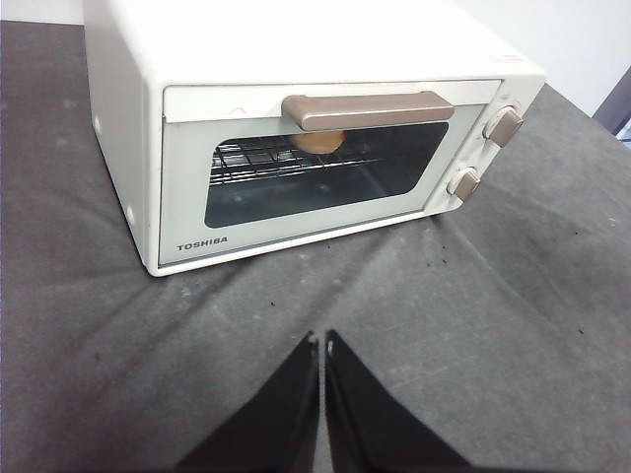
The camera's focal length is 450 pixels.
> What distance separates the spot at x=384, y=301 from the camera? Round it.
44cm.
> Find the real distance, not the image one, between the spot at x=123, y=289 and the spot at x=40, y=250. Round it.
8cm.
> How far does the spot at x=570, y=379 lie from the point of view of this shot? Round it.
44cm.
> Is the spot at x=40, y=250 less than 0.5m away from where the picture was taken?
Yes.
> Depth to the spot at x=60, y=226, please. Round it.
40cm.
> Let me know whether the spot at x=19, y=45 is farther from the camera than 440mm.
Yes.
